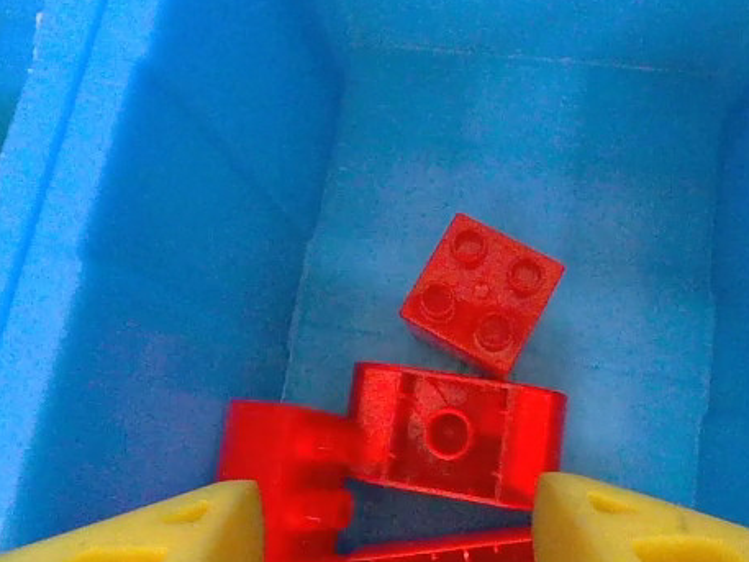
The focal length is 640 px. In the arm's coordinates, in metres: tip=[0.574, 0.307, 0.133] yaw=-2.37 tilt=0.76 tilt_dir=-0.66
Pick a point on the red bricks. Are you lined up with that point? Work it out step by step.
Red bricks: pixel (456, 431)
Spot straight below the gripper: (436, 493)
Offset right in the picture ≈ 0.005 m
Offset up in the picture ≈ 0.016 m
Picture right, in the arm's axes = (cos(yaw), sin(yaw)) = (cos(-2.37), sin(-2.37)) = (-0.717, -0.697)
Picture up, in the arm's axes = (-sin(yaw), cos(yaw)) = (0.697, -0.717)
Move = offset right · picture right + offset up · picture up = 0.005 · (-0.717, -0.697) + 0.016 · (0.697, -0.717) = (0.008, -0.015) m
Target = tip + move = (0.574, 0.307) + (0.008, -0.015) = (0.582, 0.292) m
Distance to move = √(0.008² + (-0.015)²) = 0.017 m
Lined up (within 0.02 m)? 0.017 < 0.02, so yes
